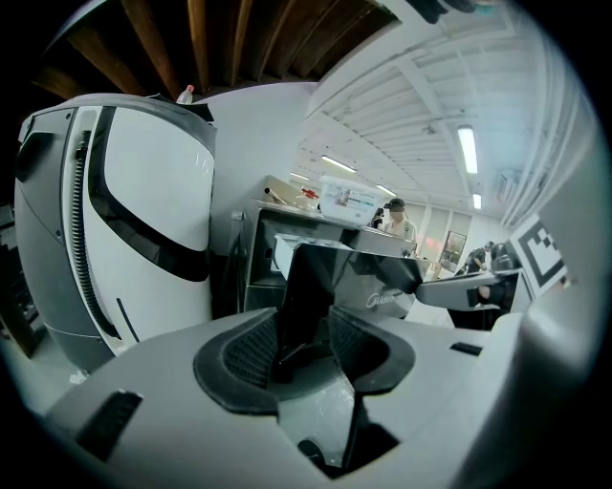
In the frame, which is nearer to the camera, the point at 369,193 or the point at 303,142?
the point at 369,193

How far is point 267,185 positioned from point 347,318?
5.018ft

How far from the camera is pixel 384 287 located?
0.12 metres

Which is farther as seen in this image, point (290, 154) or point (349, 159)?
point (349, 159)

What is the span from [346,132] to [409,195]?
4.00 m

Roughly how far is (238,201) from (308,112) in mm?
1718

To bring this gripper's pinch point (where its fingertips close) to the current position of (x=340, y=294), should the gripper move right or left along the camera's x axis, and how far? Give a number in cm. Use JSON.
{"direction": "right", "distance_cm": 2.0}

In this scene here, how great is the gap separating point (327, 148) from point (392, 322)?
13.469 ft

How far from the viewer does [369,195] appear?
12.62 inches

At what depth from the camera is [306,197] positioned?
105.9 cm

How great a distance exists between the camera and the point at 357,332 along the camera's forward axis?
2.66 inches

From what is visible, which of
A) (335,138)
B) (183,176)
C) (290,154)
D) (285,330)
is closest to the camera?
(285,330)

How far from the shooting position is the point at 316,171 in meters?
4.61

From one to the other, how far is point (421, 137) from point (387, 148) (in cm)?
83.7

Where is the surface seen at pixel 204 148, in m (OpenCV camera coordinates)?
(-0.257, -0.239, 0.284)

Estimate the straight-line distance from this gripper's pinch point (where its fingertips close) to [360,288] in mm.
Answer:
42

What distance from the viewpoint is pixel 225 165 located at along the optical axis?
119.3cm

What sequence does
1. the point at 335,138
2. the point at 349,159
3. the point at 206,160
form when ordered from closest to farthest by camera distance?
1. the point at 206,160
2. the point at 335,138
3. the point at 349,159

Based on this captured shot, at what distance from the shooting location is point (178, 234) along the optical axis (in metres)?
0.28

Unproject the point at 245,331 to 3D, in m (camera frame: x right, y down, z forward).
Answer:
(-0.031, 0.047, 0.065)

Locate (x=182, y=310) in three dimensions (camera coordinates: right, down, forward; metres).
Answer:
(-0.341, 0.192, 0.305)

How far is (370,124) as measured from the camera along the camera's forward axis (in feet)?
6.40

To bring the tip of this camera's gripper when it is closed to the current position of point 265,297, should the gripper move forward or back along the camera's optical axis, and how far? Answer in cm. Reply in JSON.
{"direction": "forward", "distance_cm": 13.5}

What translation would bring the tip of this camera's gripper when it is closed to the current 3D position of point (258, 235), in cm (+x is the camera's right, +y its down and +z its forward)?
(-8.2, -6.4, 11.1)

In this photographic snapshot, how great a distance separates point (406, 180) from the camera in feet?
12.27

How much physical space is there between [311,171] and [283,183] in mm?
3598

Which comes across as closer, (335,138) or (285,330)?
(285,330)
